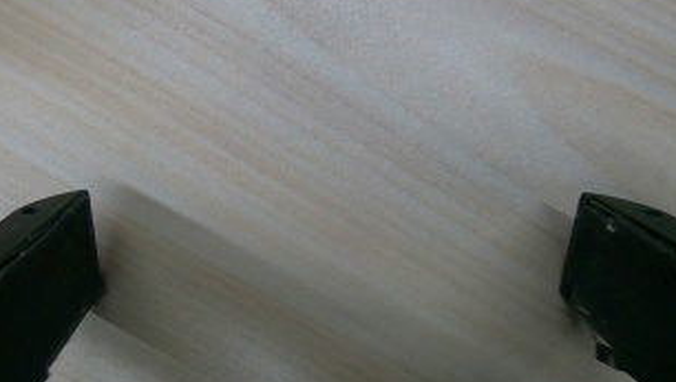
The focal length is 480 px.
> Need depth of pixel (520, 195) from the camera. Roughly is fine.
The depth is 0.10 metres.
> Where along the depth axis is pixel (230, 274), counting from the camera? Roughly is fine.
It's about 0.10 metres away.
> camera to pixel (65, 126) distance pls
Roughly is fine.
The camera is 0.10 metres from pixel (65, 126).
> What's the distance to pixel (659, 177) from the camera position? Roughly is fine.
I'd estimate 0.11 metres.
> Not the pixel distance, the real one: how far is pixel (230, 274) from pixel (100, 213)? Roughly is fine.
0.03 metres or so.
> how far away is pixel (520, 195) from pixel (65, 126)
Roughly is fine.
Best guess: 0.10 metres.
